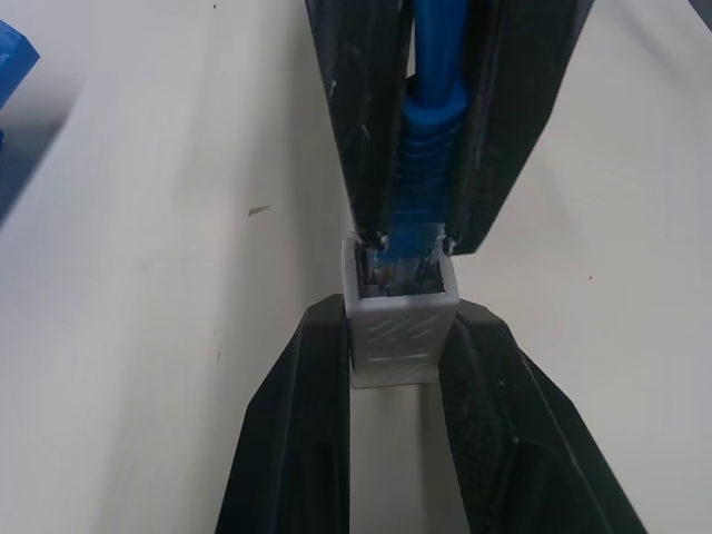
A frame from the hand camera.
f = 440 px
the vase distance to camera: No vase visible
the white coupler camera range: 82 millimetres
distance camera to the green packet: No green packet in this image
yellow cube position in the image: Not found
